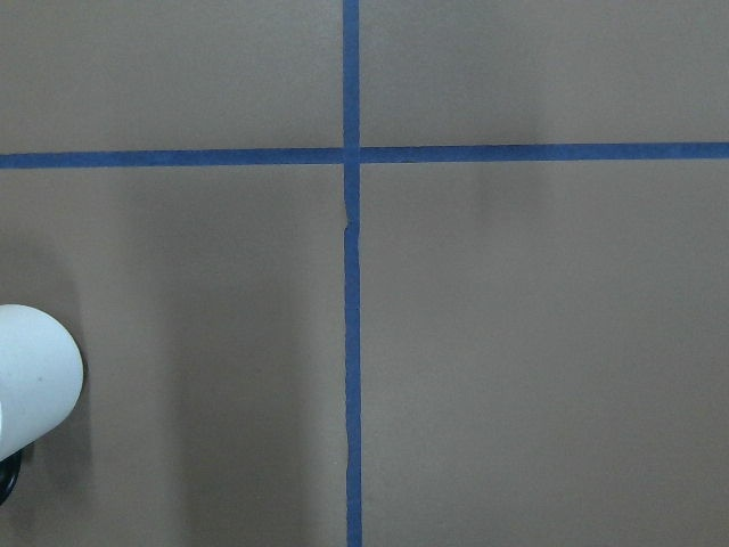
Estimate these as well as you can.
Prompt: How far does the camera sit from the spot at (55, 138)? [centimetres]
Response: Approximately 33.8 centimetres

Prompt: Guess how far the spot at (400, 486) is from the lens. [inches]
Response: Approximately 13.7 inches

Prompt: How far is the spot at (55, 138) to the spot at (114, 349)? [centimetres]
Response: Approximately 14.2 centimetres

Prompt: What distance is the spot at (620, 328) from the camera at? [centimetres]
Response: Approximately 33.5 centimetres

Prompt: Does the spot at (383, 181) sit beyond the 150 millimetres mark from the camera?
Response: Yes

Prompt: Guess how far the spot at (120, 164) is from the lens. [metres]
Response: Approximately 0.338 metres

